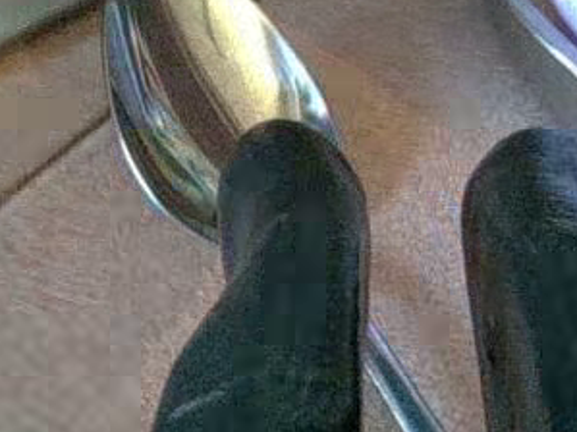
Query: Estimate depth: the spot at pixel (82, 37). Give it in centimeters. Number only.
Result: 18.2
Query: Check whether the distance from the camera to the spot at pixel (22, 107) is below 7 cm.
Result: no
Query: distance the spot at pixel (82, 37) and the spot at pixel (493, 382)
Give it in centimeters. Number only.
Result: 13.8
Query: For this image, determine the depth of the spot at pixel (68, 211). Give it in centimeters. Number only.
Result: 15.4
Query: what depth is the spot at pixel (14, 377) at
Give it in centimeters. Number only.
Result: 13.6
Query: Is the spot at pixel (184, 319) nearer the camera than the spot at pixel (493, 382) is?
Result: no
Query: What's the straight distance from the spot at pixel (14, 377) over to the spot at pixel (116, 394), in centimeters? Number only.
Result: 1.7
